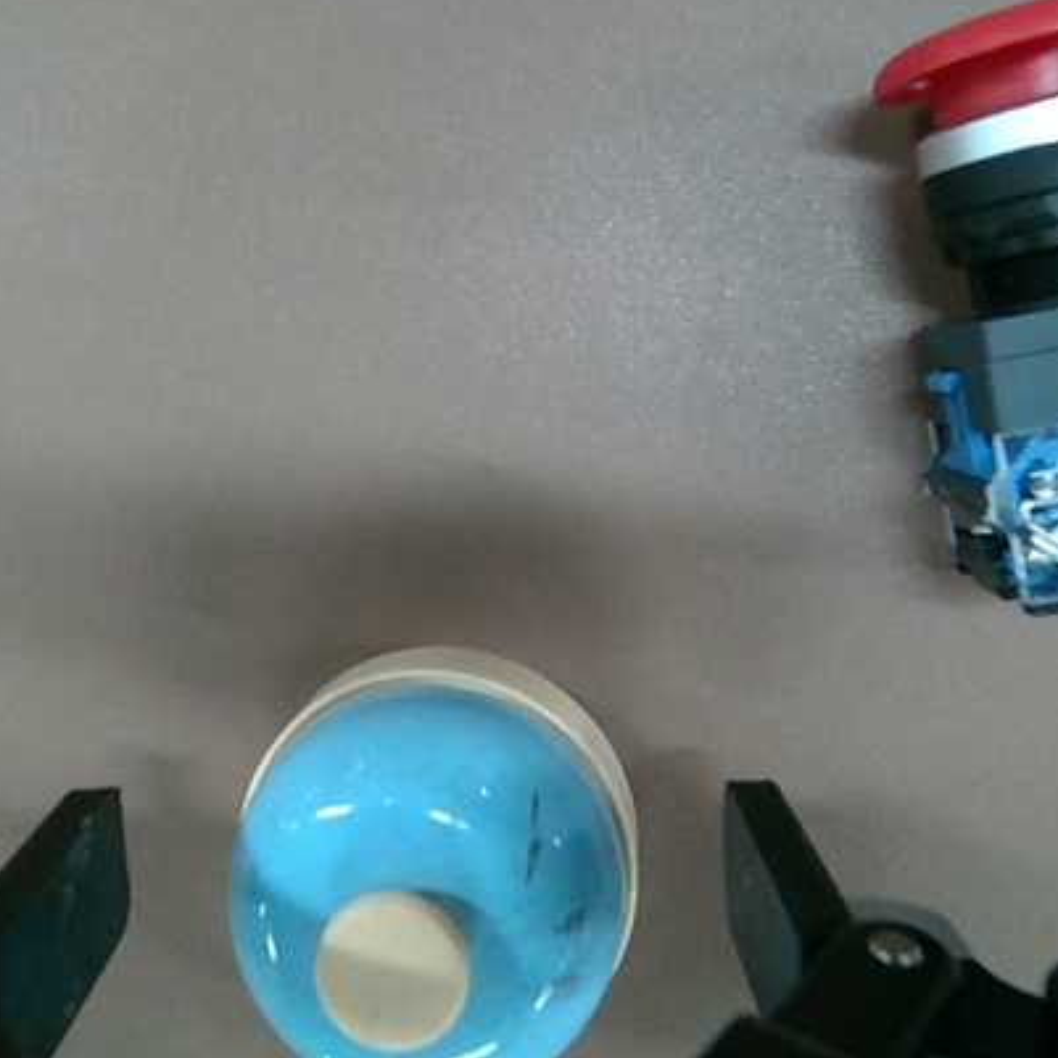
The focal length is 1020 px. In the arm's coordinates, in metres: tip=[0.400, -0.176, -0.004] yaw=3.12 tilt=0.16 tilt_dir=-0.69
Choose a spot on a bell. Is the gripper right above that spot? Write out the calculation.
Bell: at (434, 893)
Spot straight below the gripper: (424, 803)
Gap right in the image ≈ 0.006 m
Gap up in the image ≈ -0.001 m
Image right, in the arm's axes = (cos(yaw), sin(yaw)) = (cos(3.12), sin(3.12)) = (-1.000, 0.022)
Image up, in the arm's axes = (-sin(yaw), cos(yaw)) = (-0.022, -1.000)
Move = gap right × image right + gap up × image up = 0.006 × (-1.000, 0.022) + (-0.001) × (-0.022, -1.000) = (-0.006, 0.001) m
Target = tip + move = (0.400, -0.176) + (-0.006, 0.001) = (0.394, -0.175) m
Length of the move = √((-0.006)² + 0.001²) = 0.006 m
Lined up (within 0.02 m)? 0.006 < 0.02, so yes
